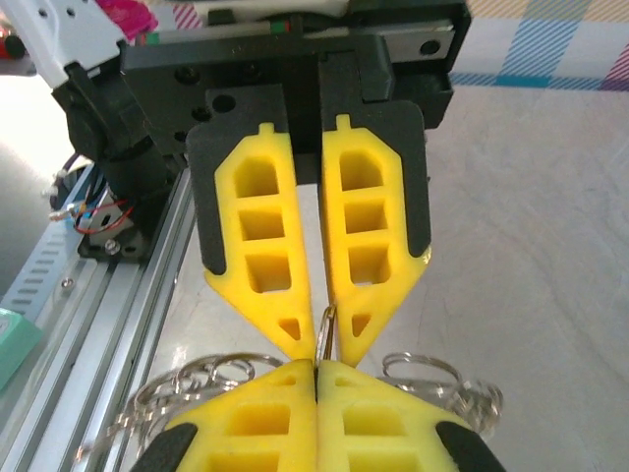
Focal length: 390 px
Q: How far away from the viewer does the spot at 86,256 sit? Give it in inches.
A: approx. 14.5 inches
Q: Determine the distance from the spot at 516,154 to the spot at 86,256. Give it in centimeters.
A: approx. 50.4 centimeters
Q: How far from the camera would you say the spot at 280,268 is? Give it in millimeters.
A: approx. 104 millimeters
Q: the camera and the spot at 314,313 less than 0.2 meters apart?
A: no
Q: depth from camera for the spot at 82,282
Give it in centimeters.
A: approx. 35.5 centimeters
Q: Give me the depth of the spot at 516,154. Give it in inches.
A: approx. 19.1 inches
